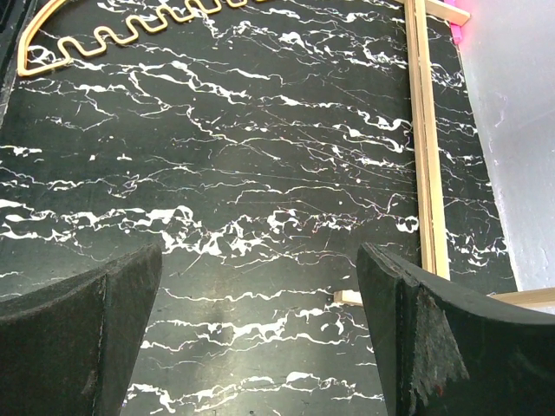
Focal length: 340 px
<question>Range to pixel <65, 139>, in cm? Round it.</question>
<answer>39</answer>
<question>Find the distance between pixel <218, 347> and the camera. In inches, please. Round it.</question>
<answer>14</answer>
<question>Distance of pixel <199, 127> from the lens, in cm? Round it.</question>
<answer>45</answer>
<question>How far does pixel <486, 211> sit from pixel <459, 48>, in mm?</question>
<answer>349</answer>
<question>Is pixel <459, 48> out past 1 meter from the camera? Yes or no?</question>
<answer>No.</answer>
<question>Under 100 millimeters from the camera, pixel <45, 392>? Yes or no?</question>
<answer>Yes.</answer>
